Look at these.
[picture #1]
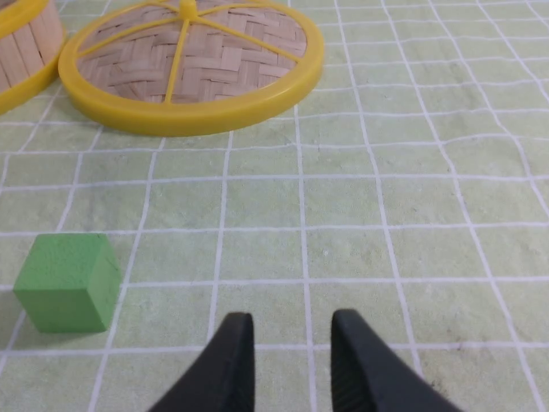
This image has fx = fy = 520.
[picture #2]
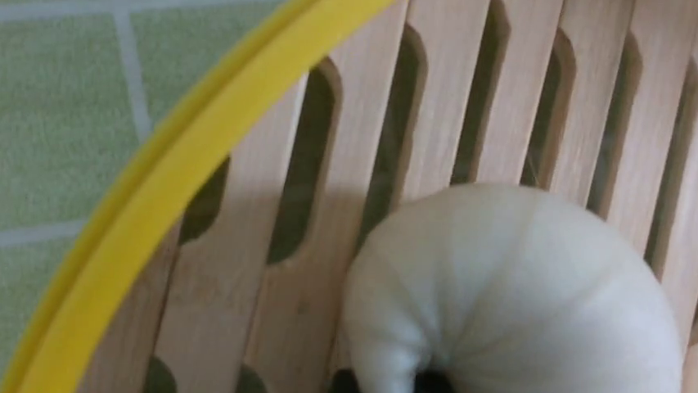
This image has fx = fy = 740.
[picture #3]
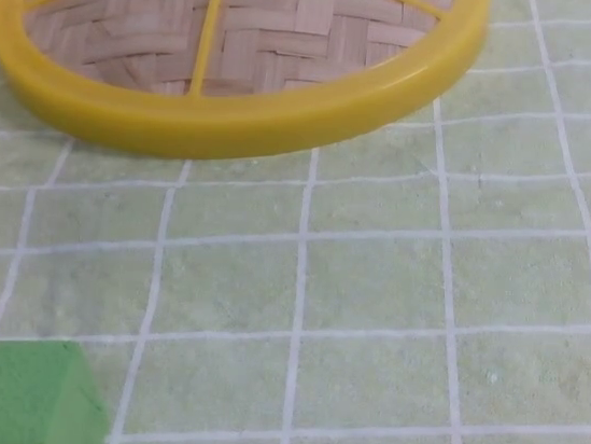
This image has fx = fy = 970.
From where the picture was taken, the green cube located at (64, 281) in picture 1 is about 237 millimetres away.
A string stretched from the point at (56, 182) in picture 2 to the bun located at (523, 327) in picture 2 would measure 82 millimetres.
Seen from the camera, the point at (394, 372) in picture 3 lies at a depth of 292 millimetres.
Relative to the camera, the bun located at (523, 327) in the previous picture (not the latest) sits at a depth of 105 millimetres.
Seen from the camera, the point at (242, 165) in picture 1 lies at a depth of 355 millimetres.
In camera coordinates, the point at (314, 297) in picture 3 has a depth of 322 millimetres.
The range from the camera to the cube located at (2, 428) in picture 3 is 243 millimetres.
